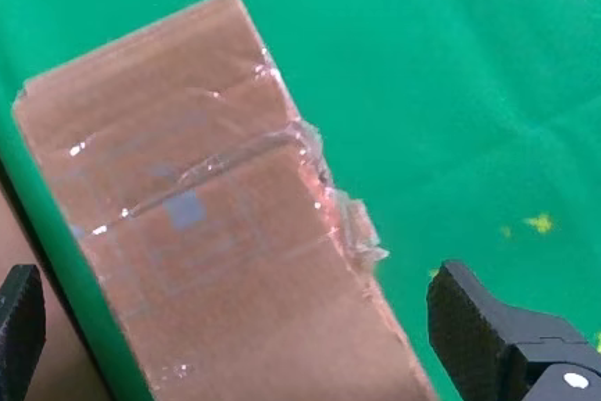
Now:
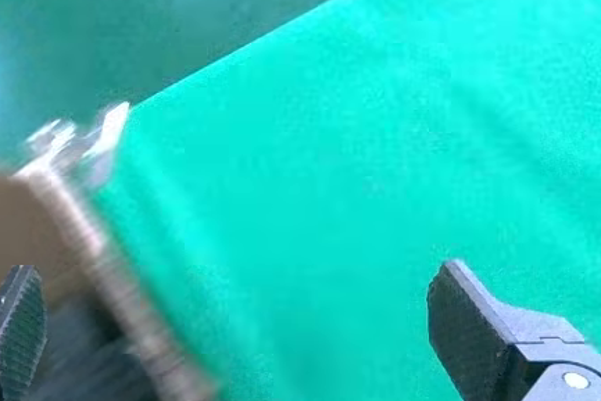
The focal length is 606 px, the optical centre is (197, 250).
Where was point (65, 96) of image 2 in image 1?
out of view
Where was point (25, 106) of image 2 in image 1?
out of view
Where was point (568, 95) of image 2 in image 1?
out of view
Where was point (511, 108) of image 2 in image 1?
out of view
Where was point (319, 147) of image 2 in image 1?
out of view
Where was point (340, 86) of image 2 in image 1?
out of view
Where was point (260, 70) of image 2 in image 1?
out of view
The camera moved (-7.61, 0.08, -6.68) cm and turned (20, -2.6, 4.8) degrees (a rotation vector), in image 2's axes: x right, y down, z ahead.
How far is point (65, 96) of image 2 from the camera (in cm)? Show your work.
In image 1: out of view, so can't triangulate
Depth ≈ 47.3 cm
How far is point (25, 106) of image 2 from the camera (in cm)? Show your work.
In image 1: out of view, so can't triangulate
Depth ≈ 47.2 cm
